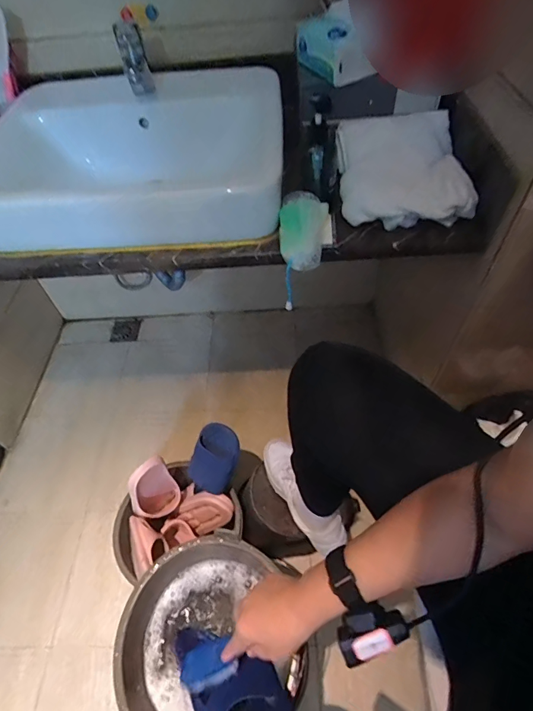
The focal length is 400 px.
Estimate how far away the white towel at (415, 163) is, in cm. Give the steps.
Opposite edges: (339, 192), (476, 192)
True size ≈ 23.8 cm
Size in the image = 476 − 339 = 137 px
Distance from the camera = focal length × true size / size in the image = 400 × 23.8 / 137 = 69.5 cm
